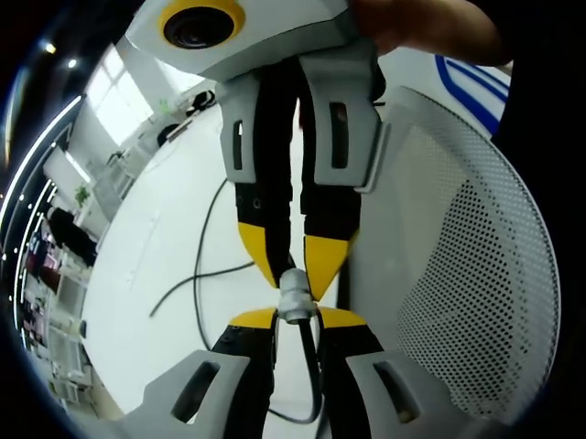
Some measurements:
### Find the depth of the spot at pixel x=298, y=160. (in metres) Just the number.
0.46

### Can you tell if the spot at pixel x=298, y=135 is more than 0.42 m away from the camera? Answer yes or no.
Yes.

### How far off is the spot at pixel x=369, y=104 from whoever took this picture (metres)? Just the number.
0.06

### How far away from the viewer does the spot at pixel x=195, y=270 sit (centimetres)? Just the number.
36

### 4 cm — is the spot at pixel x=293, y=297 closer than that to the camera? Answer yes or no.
No.

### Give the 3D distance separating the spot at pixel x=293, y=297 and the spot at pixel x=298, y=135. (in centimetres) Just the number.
51

